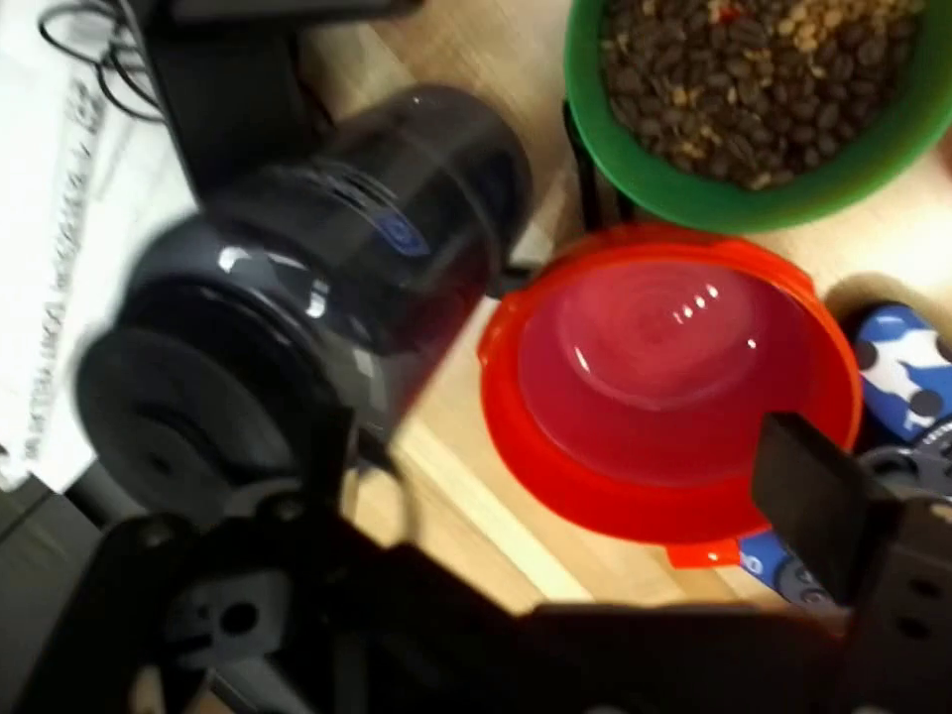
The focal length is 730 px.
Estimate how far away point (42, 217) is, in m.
0.393
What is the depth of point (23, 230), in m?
0.401
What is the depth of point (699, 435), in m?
0.339
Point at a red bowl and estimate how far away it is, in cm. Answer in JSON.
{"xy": [660, 435], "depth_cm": 34.7}
